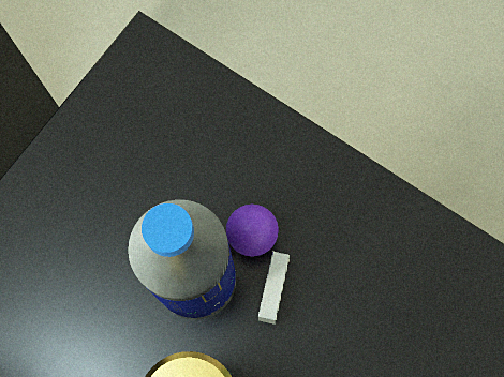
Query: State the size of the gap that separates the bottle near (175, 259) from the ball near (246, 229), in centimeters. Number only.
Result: 0.5
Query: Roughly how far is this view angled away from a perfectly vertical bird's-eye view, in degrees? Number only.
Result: 17
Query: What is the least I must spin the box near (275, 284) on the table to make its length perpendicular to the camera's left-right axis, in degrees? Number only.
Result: 17
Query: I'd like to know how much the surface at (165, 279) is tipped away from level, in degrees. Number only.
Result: 62
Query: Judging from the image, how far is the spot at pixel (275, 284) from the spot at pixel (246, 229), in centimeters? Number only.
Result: 4.9
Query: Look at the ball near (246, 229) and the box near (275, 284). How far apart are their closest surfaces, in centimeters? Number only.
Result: 0.4
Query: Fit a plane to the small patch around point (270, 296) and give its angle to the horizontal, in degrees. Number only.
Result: 0
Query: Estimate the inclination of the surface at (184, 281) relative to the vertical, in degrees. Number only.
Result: 28
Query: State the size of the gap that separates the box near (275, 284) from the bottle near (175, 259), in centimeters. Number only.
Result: 2.5
